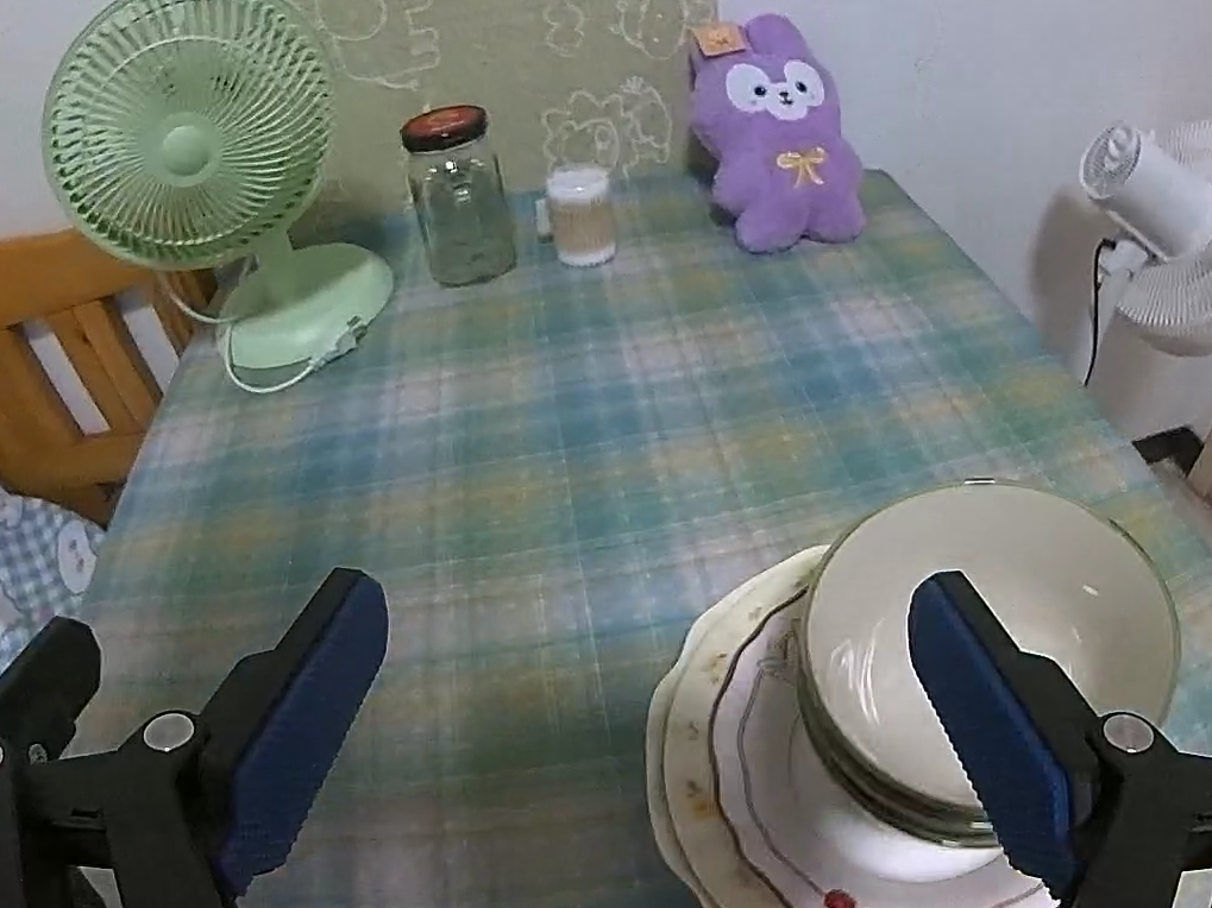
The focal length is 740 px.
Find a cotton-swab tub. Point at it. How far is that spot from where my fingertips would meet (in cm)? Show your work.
Where the fingertips would meet: at (652, 583), depth: about 12.9 cm
Cotton-swab tub: at (583, 215), depth: about 58.4 cm
Forward = object depth - fingertip depth = 58.4 - 12.9 = 45.5 cm
Right of the fingertips: about -5.2 cm
Down from the fingertips: about -17.1 cm
Total distance = sqrt(forward^2 + right^2 + down^2) = sqrt(45.5^2 + (-5.2)^2 + (-17.1)^2) = 48.9 cm
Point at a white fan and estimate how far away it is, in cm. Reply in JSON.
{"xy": [1187, 233], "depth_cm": 61.9}
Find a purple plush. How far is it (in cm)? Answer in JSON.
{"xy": [783, 138], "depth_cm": 58.1}
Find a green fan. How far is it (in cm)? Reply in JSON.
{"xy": [200, 162], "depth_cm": 38.6}
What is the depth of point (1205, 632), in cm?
29.9
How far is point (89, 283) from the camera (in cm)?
61.6
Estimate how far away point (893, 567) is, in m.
0.23
